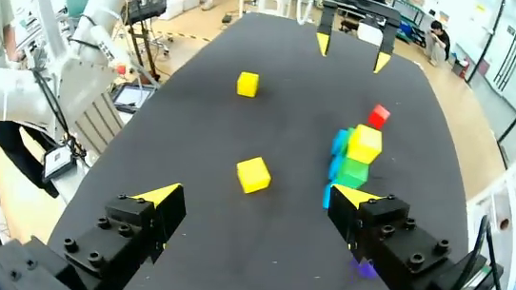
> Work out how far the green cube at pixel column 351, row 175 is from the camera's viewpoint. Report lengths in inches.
About 8.0 inches.
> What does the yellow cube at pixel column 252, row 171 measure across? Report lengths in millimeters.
About 34 millimeters.
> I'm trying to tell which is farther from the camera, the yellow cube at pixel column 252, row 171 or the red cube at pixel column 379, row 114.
The red cube.
